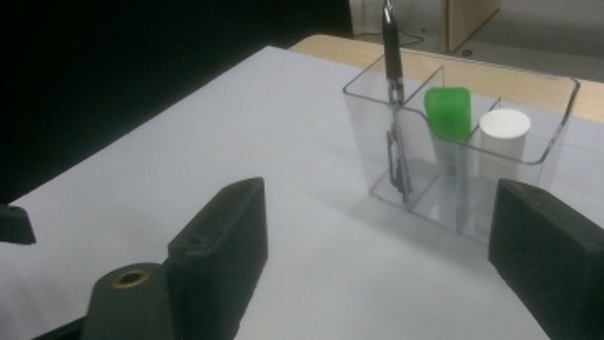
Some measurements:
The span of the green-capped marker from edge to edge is 2 cm.
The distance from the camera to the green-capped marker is 19 cm.
